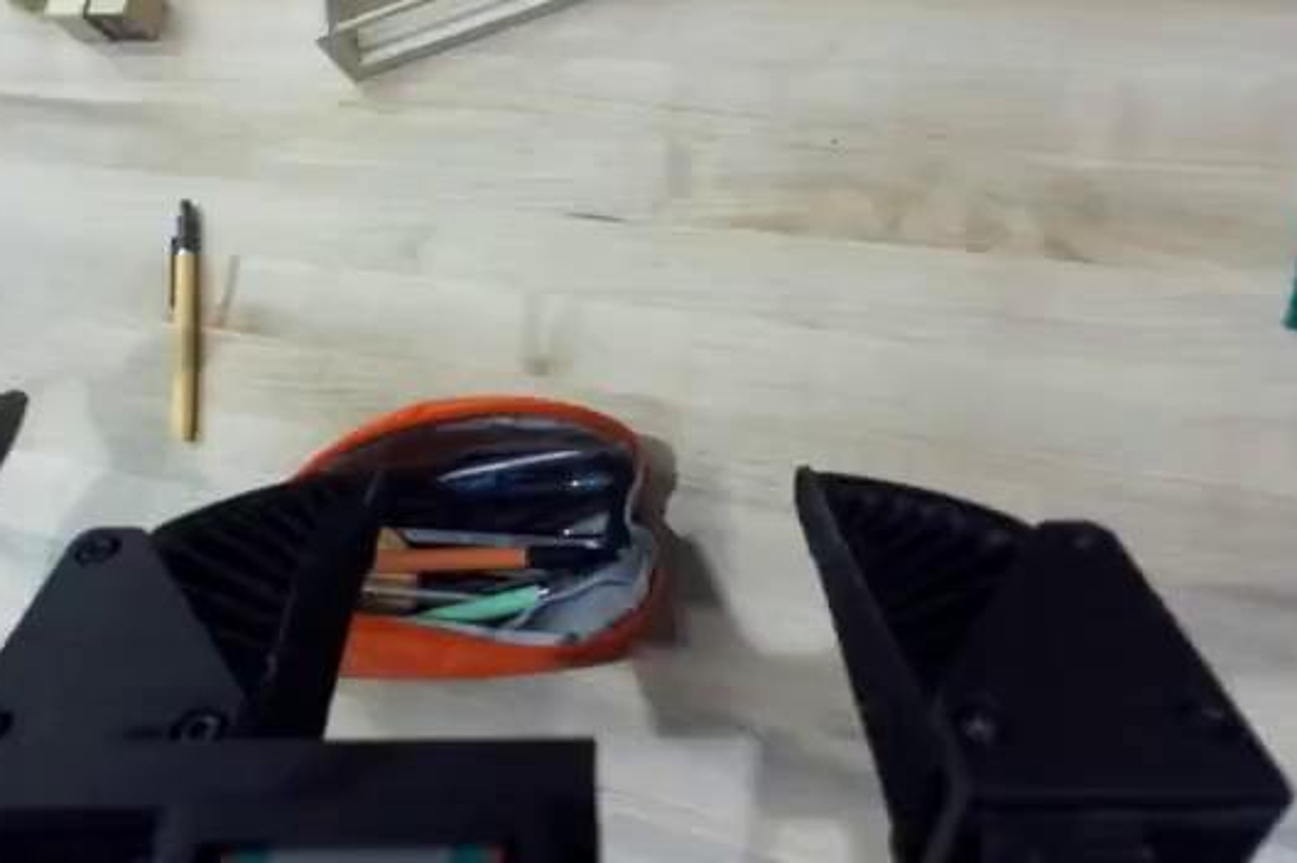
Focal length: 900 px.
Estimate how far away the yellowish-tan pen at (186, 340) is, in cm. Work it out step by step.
True span ~ 14.6 cm
Endpoints: (186, 202), (186, 440)
Span in the image = 440 - 202 = 238 px
Depth = focal length * true span / span in the image = 900 * 14.6 / 238 = 55.2 cm
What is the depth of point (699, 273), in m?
0.451
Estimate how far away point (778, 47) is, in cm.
46.7
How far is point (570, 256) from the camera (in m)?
0.473
